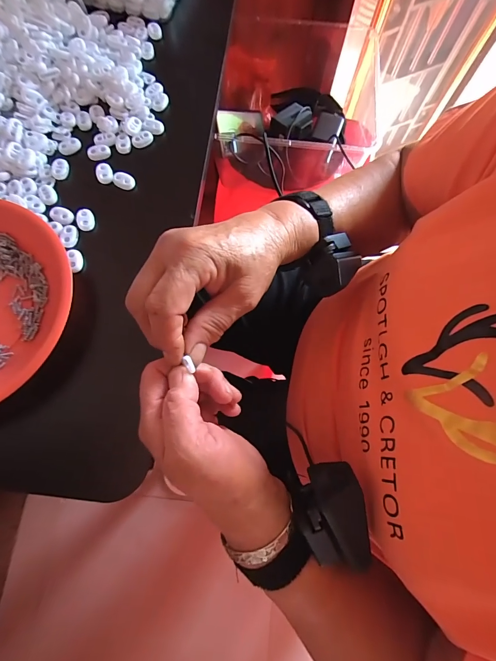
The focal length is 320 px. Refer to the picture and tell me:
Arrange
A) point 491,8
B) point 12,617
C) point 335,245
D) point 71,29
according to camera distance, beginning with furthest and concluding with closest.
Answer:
point 12,617 > point 491,8 > point 71,29 > point 335,245

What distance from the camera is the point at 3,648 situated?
2.693ft

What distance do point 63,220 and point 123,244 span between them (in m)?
0.058

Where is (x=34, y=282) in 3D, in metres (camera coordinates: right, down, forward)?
(-0.189, -0.042, 0.288)

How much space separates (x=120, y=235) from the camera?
0.346 m

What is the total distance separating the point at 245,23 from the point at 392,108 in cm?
50.9

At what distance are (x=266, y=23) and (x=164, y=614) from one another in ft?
4.817

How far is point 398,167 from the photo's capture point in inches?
12.07

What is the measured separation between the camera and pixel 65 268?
28.5 centimetres

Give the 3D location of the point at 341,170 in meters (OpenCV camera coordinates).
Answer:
(0.201, -0.346, 0.698)

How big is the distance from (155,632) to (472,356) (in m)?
1.167

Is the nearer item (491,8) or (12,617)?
(491,8)

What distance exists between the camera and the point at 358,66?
0.705 meters

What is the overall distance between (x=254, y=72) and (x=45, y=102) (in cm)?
49.5

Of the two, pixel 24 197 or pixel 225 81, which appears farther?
pixel 225 81

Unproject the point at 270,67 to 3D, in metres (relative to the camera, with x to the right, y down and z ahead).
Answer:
(0.048, -0.550, 0.678)

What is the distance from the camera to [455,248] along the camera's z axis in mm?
192

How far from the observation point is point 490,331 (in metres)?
0.167

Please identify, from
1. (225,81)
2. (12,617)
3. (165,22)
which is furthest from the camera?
(12,617)

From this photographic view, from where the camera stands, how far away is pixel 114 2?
0.382 metres

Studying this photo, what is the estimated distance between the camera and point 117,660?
2.863 feet

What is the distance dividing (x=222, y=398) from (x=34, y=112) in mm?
354

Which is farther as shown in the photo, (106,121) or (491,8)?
(491,8)
